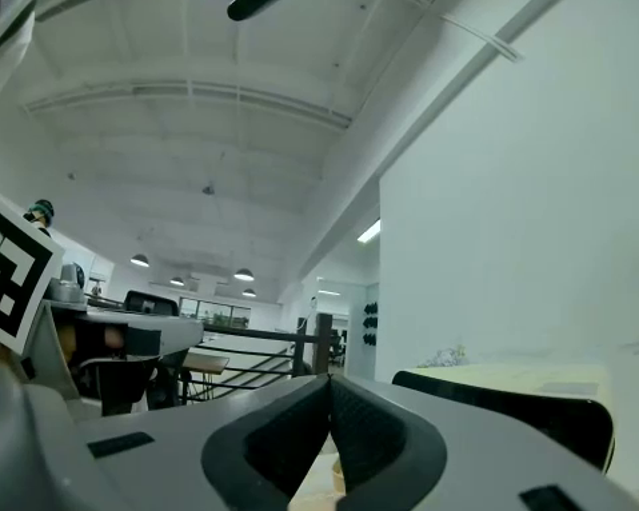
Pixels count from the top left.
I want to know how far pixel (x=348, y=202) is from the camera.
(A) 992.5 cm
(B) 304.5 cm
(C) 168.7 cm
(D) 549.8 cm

C

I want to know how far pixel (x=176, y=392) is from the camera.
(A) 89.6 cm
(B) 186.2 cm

A

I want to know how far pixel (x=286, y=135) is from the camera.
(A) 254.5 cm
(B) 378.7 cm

A

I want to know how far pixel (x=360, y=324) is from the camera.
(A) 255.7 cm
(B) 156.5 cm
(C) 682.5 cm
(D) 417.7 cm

D

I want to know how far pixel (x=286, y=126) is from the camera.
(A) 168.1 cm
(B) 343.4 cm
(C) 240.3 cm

C

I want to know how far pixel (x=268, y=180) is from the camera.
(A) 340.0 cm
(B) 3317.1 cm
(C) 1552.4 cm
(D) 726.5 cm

A

